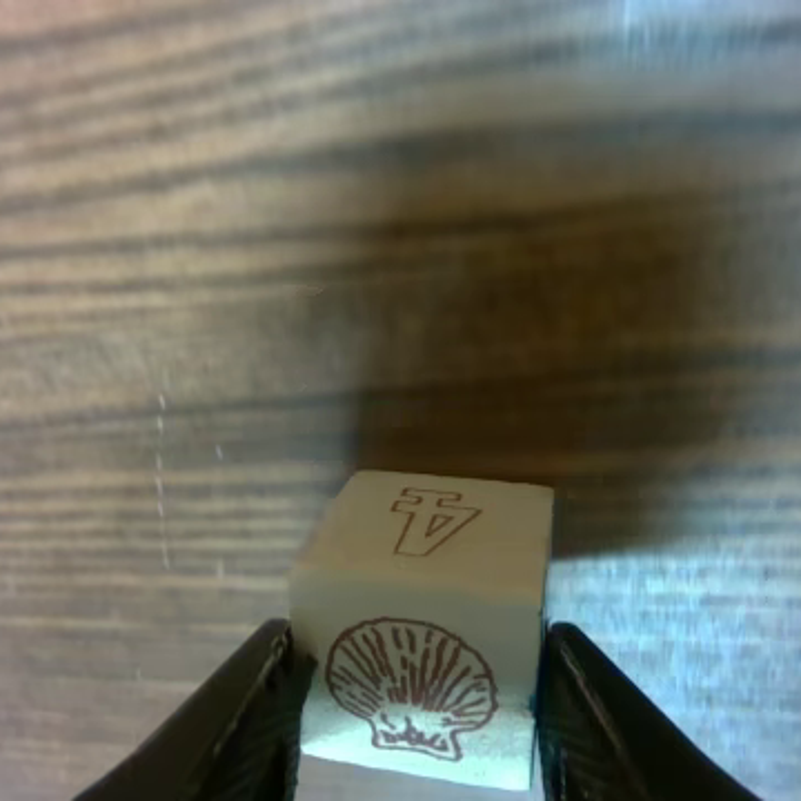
- how much do i slide the jaws over and up or down so they're lined up on the shell-marked block seen at x=421, y=566
- Right 0.1 cm / up 1.6 cm
